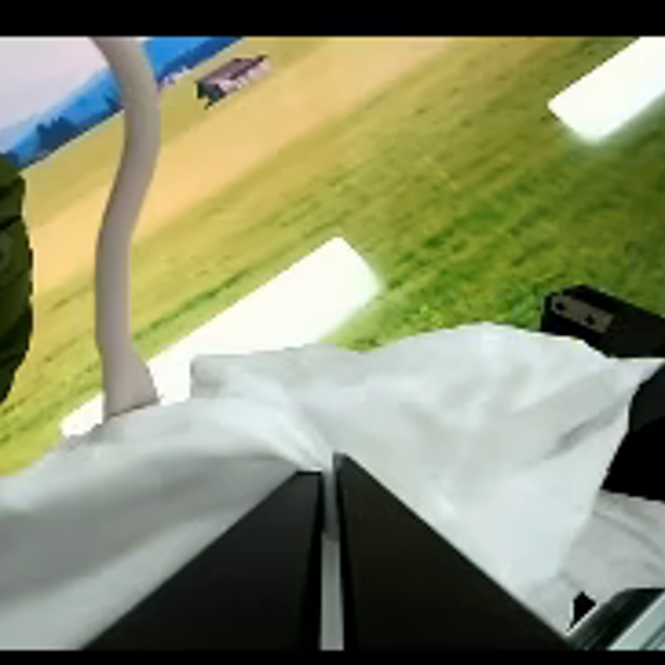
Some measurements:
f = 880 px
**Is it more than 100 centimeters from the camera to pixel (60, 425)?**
no

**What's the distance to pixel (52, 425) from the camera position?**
61.1 centimeters

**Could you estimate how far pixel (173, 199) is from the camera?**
69.1 centimeters

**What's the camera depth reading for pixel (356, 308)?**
65.9 centimeters

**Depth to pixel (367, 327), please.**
65.3 centimeters

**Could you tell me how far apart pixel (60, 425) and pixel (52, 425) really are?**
0.6 centimeters

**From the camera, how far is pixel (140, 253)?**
66.9 centimeters

